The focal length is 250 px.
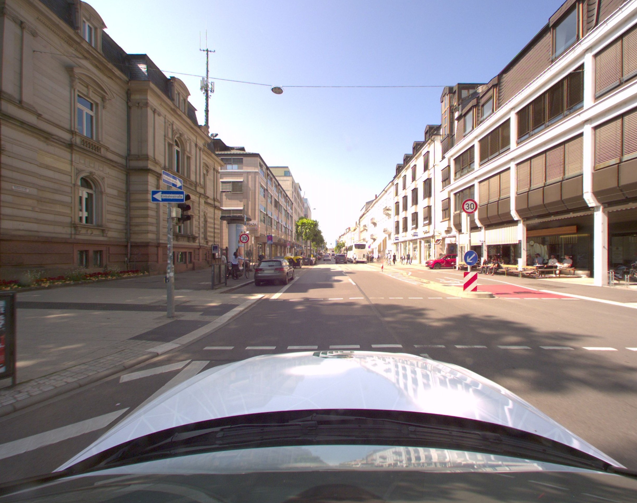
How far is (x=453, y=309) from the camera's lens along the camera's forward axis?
694 centimetres

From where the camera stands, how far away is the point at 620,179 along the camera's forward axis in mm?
9999

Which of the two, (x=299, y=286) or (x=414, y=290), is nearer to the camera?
(x=414, y=290)

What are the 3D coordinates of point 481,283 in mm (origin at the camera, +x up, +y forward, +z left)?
(-1675, 13093, -8712)

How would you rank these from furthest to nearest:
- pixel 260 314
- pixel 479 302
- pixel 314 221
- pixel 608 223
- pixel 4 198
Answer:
1. pixel 314 221
2. pixel 608 223
3. pixel 4 198
4. pixel 479 302
5. pixel 260 314

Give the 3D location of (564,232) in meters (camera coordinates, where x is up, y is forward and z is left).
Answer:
(1.22, 15.51, -15.78)

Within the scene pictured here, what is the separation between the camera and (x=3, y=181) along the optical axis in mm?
10529

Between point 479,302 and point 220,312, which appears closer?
point 220,312

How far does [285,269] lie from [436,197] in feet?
71.8

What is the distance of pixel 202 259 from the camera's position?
23.5m

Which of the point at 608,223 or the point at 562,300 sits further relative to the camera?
the point at 608,223

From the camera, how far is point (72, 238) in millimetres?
13215

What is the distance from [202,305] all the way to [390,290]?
283 inches

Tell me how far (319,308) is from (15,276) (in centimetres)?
1251

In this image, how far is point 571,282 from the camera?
496 inches

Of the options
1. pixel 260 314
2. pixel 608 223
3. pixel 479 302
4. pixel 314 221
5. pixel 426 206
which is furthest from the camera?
pixel 314 221

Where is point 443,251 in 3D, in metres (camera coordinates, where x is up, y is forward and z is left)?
(-0.01, 27.86, -14.05)

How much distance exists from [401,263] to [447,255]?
11347 millimetres

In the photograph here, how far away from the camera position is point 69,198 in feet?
43.3

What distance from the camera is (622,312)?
21.3 feet

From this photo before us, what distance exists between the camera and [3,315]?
3.13 metres

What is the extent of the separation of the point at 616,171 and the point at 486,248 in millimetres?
14306

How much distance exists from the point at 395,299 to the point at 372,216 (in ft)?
209
